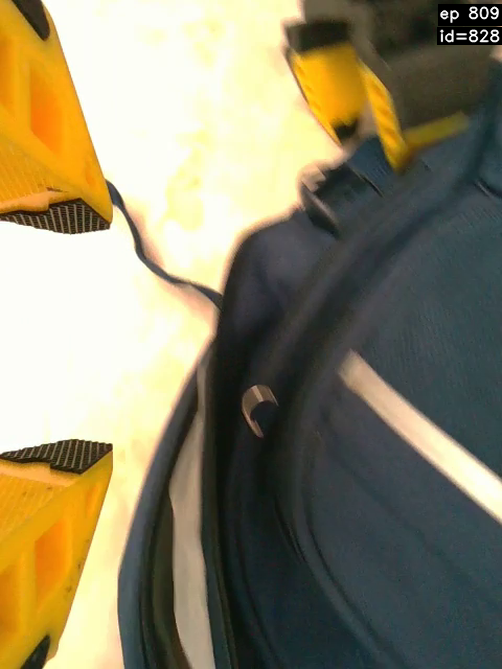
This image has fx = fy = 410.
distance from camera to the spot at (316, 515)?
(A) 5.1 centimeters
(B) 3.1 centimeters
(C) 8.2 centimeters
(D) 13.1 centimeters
D
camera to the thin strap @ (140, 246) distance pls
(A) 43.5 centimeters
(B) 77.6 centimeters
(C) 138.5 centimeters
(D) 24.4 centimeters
D
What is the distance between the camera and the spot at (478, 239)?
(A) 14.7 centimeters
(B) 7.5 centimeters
A
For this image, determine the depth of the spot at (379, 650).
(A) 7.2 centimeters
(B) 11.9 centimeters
B
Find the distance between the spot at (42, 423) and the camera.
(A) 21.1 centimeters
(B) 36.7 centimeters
A
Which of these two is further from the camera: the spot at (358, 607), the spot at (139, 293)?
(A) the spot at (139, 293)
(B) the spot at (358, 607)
A
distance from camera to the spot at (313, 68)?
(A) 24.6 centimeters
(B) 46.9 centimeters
A
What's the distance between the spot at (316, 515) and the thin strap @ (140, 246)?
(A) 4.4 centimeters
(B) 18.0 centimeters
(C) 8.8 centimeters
B
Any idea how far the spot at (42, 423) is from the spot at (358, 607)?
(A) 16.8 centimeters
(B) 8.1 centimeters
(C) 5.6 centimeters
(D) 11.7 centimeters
A
